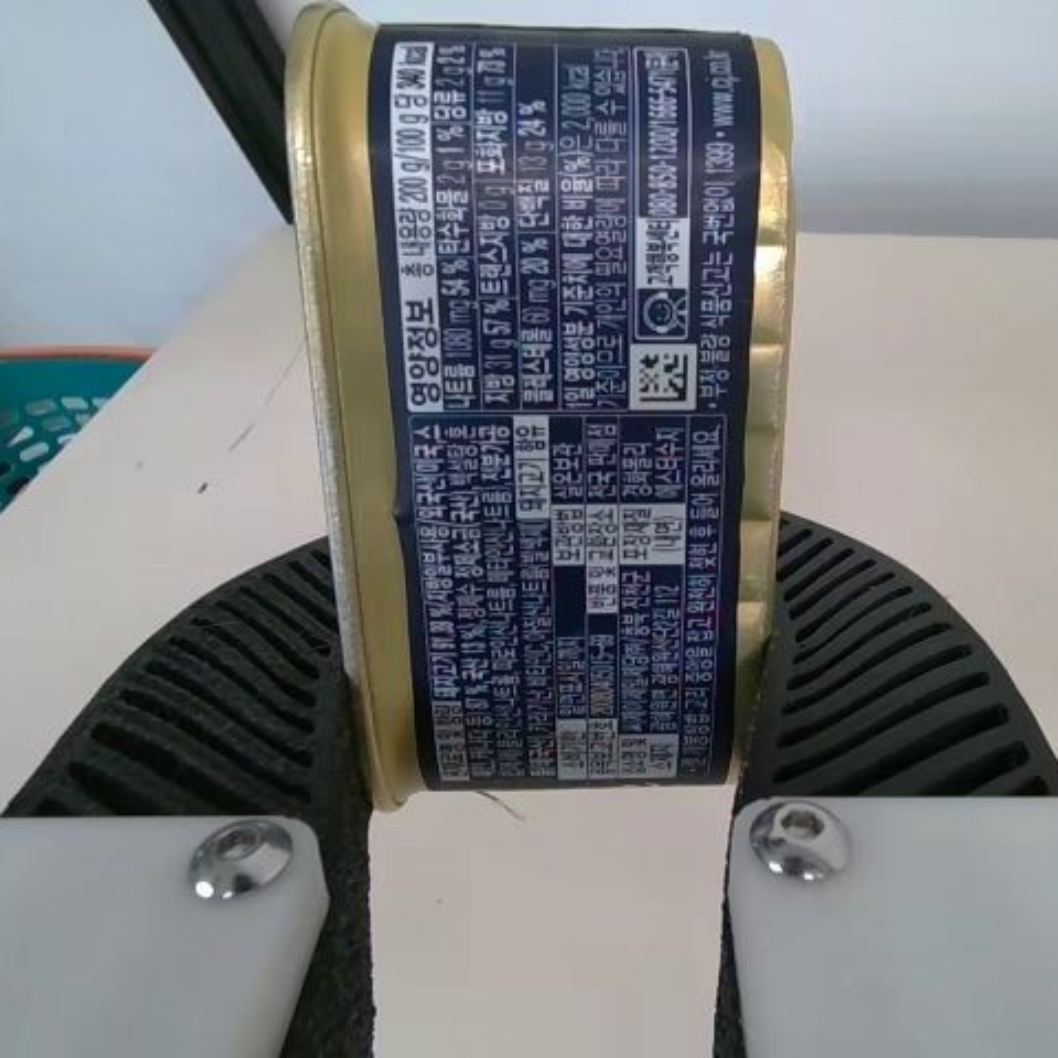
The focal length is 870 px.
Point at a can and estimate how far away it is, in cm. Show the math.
Pixel: (547, 232)
Edge pixels: (319, 408), (785, 382)
Apparent size = sqrt((785 - 319)^2 + (408 - 382)^2) = 467 px
Real size: about 4.5 cm
Depth = focal length * real size / apparent size = 870 * 4.5 / 467 = 8.4 cm
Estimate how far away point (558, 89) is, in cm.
7.7
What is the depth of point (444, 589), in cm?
8.9
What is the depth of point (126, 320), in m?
0.786
